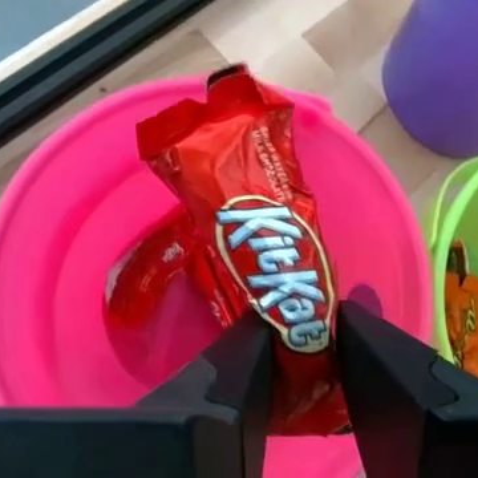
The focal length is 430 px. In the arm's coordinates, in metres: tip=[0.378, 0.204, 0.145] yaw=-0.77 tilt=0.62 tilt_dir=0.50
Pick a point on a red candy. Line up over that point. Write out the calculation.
Red candy: at (252, 259)
Spot straight below the gripper: (306, 318)
Error right in the picture ≈ -0.018 m
Error up in the picture ≈ 0.011 m
Picture right, in the arm's axes = (cos(yaw), sin(yaw)) = (cos(-0.77), sin(-0.77)) = (0.718, -0.696)
Picture up, in the arm's axes = (-sin(yaw), cos(yaw)) = (0.696, 0.718)
Move = error right × picture right + error up × picture up = -0.018 × (0.718, -0.696) + 0.011 × (0.696, 0.718) = (-0.005, 0.020) m
Goal = tip + move = (0.378, 0.204) + (-0.005, 0.020) = (0.373, 0.224) m
Distance to move = √((-0.005)² + 0.020²) = 0.021 m
Lined up already (within 0.02 m)? 0.021 ≥ 0.02, so no
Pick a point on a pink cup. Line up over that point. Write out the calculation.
Pink cup: at (51, 252)
Spot straight below the gripper: (306, 318)
Error right in the picture ≈ -0.080 m
Error up in the picture ≈ 0.027 m
Picture right, in the arm's axes = (cos(yaw), sin(yaw)) = (cos(-0.77), sin(-0.77)) = (0.718, -0.696)
Picture up, in the arm's axes = (-sin(yaw), cos(yaw)) = (0.696, 0.718)
Move = error right × picture right + error up × picture up = -0.080 × (0.718, -0.696) + 0.027 × (0.696, 0.718) = (-0.039, 0.075) m
Goal = tip + move = (0.378, 0.204) + (-0.039, 0.075) = (0.339, 0.279) m
Distance to move = √((-0.039)² + 0.075²) = 0.085 m
Lined up already (within 0.02 m)? 0.085 ≥ 0.02, so no
